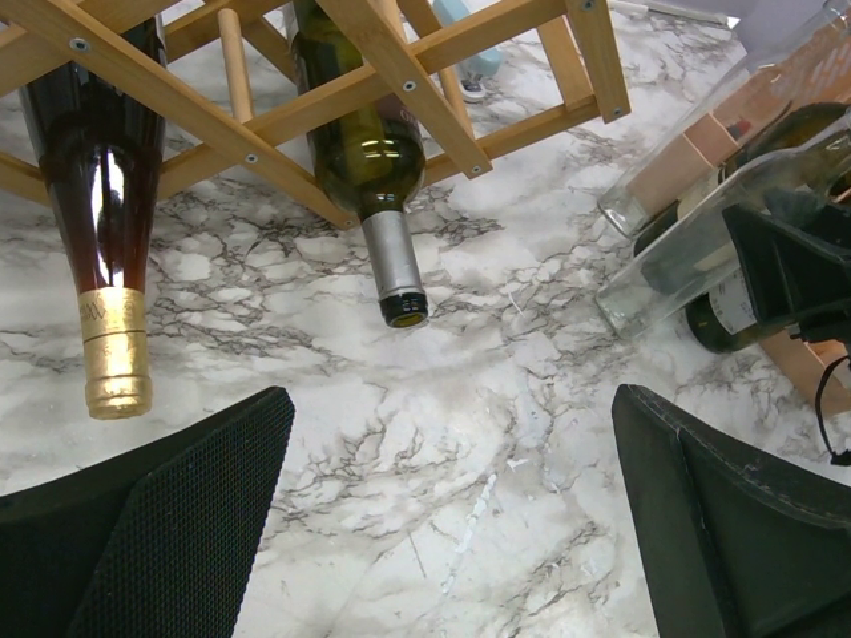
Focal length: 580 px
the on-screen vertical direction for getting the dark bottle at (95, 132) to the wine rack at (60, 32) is up
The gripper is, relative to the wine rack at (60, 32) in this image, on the right.
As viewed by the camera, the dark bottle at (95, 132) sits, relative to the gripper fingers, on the left.
